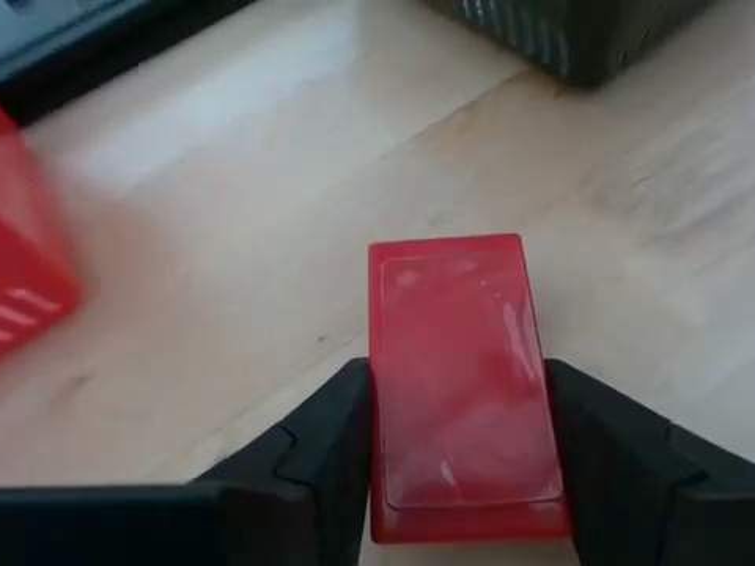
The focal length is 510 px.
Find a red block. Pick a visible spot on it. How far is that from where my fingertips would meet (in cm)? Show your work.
Where the fingertips would meet: at (454, 377), depth: about 11.0 cm
Red block: at (467, 481), depth: about 8.6 cm
Forward = object depth - fingertip depth = 8.6 - 11.0 = -2.4 cm
Right of the fingertips: about 0.0 cm
Down from the fingertips: about 1.4 cm
Distance = sqrt(forward^2 + right^2 + down^2) = sqrt((-2.4)^2 + 0.0^2 + 1.4^2) = 2.8 cm
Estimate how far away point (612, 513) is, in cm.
7.4
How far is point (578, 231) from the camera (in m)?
0.116
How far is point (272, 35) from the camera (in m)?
0.172
